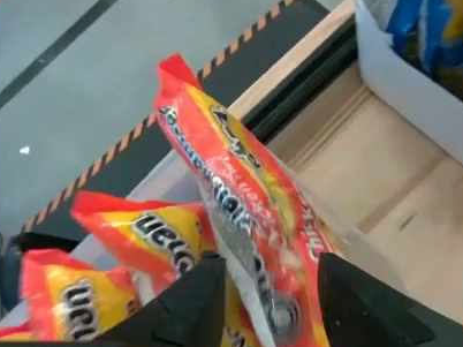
Q1. Moving from the orange Maruchan packet seen at (272, 242) to the red-and-yellow Maruchan noodle packet seen at (81, 299), does the horizontal pixel coordinate increase?
A1. No

Q2. Would it be false to say the orange Maruchan packet seen at (272, 242) is to the right of the red-and-yellow Maruchan noodle packet seen at (81, 299) from the camera's view?
A2. No

Q3. Reading the picture downward from its upper edge, which comes last, the red-and-yellow Maruchan noodle packet seen at (81, 299) or the orange Maruchan packet seen at (272, 242)?
A3. The red-and-yellow Maruchan noodle packet

Q4. If a loop walks image rows from top to bottom, which of the red-and-yellow Maruchan noodle packet seen at (81, 299) or the orange Maruchan packet seen at (272, 242) does it hit last?
A4. The red-and-yellow Maruchan noodle packet

